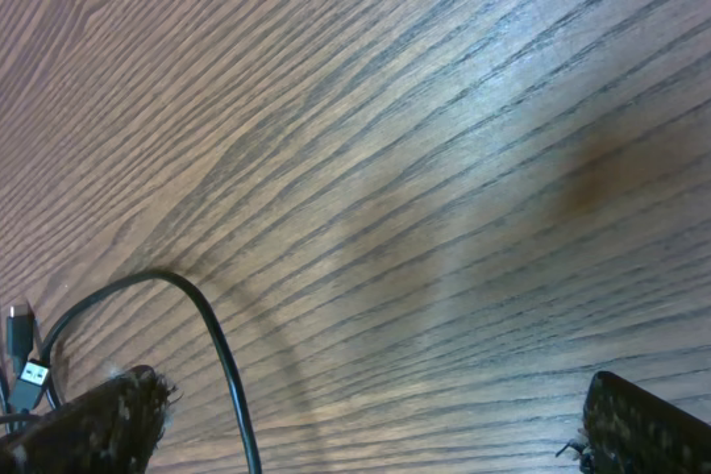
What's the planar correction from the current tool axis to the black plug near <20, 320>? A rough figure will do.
226 mm left and 87 mm down
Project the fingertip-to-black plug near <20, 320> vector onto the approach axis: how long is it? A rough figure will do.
about 145 mm
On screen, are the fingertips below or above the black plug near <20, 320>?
below
